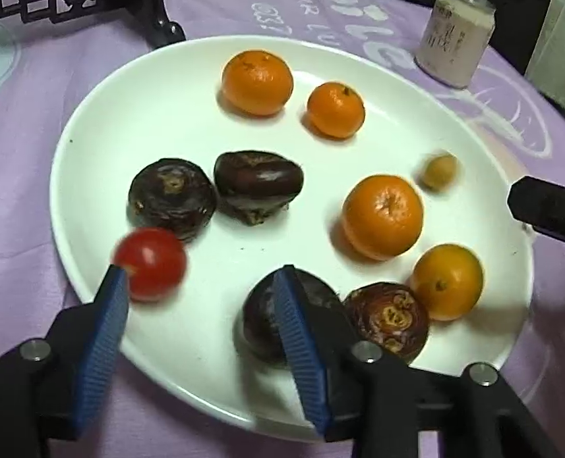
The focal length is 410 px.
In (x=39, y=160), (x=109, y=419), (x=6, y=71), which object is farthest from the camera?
(x=6, y=71)

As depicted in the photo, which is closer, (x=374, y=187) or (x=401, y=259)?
(x=374, y=187)

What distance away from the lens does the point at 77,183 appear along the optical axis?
160mm

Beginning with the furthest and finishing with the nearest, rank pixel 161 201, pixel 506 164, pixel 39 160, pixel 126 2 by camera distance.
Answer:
pixel 506 164 → pixel 126 2 → pixel 39 160 → pixel 161 201

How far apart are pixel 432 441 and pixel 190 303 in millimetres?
130

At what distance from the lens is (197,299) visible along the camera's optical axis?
17.0cm

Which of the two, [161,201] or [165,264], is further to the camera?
[161,201]

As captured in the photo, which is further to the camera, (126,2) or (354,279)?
(126,2)

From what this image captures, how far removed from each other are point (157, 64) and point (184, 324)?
0.157 metres

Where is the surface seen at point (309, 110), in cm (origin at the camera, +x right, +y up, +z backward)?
(1.8, 7.3, -24.7)

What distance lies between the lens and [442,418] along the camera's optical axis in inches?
3.07

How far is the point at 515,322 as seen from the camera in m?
0.166

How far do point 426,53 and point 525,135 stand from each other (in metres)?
0.130

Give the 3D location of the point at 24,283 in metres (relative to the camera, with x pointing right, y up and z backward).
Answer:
(-0.111, -0.028, -0.151)

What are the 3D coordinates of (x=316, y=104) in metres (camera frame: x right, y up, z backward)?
(0.023, 0.076, -0.242)

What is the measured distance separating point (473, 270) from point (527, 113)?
0.304 meters

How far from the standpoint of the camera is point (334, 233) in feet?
0.691

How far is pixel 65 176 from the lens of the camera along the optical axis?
0.154 metres

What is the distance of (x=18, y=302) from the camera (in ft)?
0.479

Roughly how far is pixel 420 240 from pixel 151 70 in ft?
0.613

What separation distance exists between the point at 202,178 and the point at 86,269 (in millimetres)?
69

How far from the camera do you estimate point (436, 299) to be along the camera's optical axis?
168 millimetres

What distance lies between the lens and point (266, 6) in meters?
0.375
